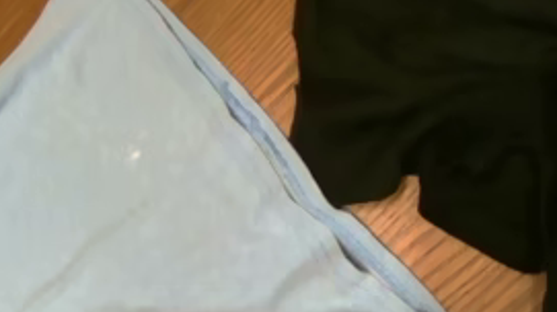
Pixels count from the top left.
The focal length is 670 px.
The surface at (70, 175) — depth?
About 17.3 in

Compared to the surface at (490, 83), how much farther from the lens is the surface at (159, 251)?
About 2.3 in

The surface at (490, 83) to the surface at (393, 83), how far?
About 2.0 in

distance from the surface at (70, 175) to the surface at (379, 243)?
About 8.1 in

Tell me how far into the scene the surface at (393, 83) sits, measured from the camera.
About 14.7 in

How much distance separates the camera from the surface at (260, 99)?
About 16.4 in

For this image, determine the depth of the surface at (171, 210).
About 16.4 in

